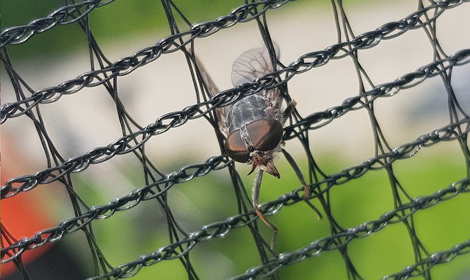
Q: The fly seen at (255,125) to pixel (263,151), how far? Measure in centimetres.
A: ~0.3 centimeters
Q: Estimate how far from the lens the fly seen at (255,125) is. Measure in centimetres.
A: ~6.9 centimeters
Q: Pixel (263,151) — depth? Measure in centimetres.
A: ~6.9 centimeters
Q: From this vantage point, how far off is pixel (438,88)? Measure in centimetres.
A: ~9.1 centimeters
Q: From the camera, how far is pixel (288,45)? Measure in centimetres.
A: ~9.5 centimeters
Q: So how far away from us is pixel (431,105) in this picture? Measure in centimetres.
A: ~9.1 centimeters
